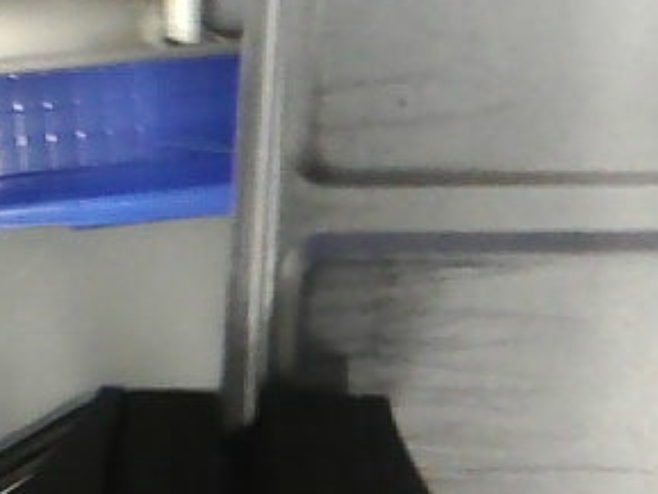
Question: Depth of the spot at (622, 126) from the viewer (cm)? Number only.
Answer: 14.4

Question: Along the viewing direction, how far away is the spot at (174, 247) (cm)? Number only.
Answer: 104.2

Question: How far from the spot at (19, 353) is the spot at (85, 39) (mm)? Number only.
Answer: 805

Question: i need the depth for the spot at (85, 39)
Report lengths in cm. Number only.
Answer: 26.7

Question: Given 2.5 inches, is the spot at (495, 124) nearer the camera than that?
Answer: No

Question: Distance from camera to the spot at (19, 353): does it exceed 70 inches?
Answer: No

